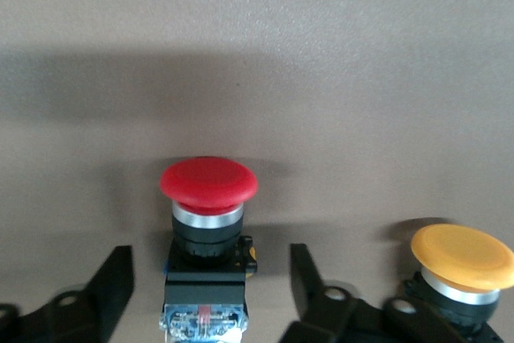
Should the TCP slide left or right to align with the yellow-orange-capped button at x=461, y=259?
=> In this image, the yellow-orange-capped button at x=461, y=259 sits on the gripper's right.
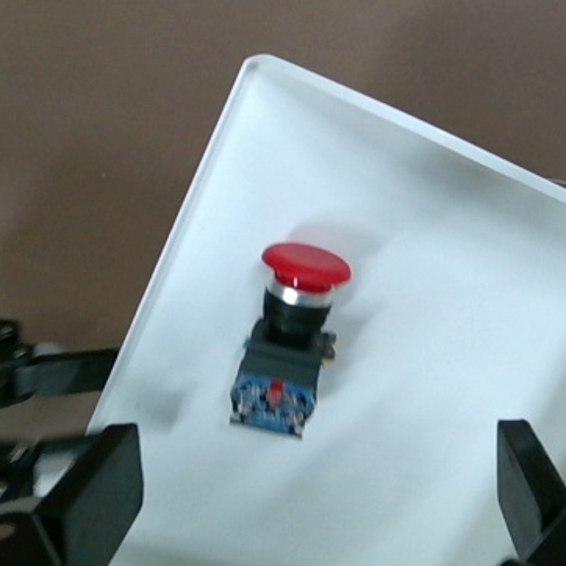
Should the TCP slide left or right to align with the button at x=290, y=338?
=> In this image, the button at x=290, y=338 sits on the gripper's left.
